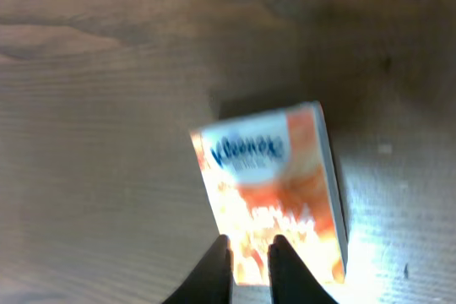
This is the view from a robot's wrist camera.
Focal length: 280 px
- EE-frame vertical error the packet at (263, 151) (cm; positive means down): -2.7
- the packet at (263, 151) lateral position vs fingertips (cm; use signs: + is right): +0.7
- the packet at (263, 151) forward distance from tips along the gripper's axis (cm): 2.3
